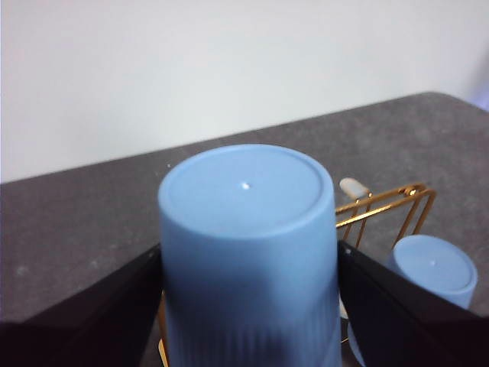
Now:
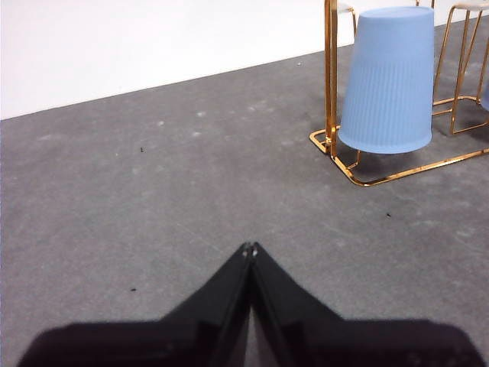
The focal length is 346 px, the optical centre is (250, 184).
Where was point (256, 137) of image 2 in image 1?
hidden
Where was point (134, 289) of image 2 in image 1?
out of view
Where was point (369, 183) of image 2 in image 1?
out of view
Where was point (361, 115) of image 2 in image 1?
out of view
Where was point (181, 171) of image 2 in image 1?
out of view
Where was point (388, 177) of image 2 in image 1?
out of view
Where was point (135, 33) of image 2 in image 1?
out of view
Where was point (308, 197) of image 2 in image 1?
out of view
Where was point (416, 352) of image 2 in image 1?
on the gripper
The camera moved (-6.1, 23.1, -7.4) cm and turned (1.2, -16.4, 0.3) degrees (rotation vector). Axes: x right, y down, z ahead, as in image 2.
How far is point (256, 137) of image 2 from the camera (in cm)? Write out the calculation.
In image 1: hidden, so can't triangulate
Depth by eye ~ 45.7 cm
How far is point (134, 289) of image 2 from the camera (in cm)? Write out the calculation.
In image 1: out of view, so can't triangulate
Depth by eye ~ 27.4 cm
